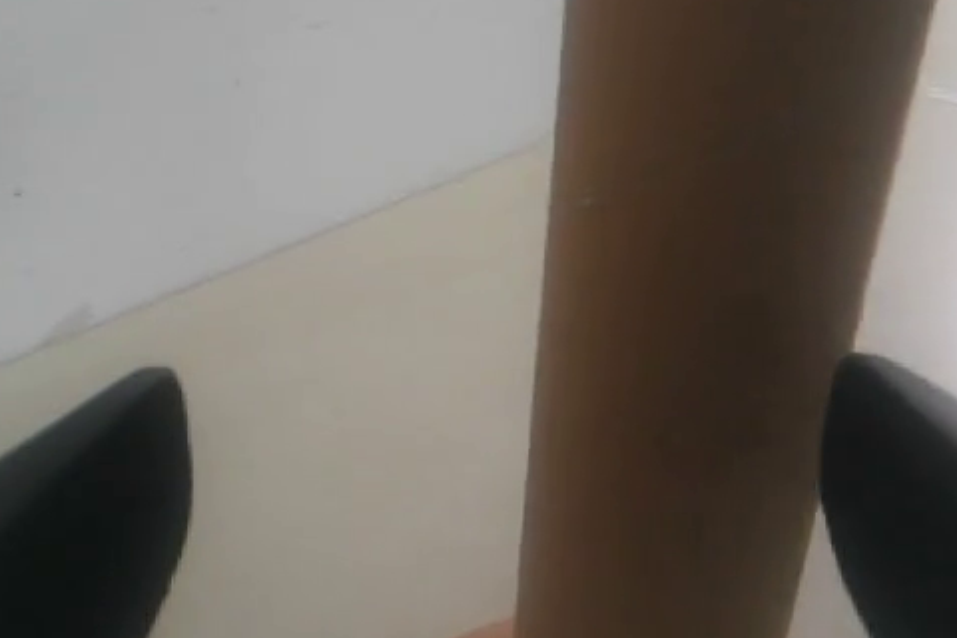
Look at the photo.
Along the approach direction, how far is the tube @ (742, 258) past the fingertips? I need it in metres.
approximately 0.016 metres
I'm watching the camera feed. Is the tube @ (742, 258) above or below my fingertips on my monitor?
above
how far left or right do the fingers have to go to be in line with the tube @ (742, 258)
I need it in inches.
right 1.1 inches
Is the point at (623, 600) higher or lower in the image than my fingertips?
lower
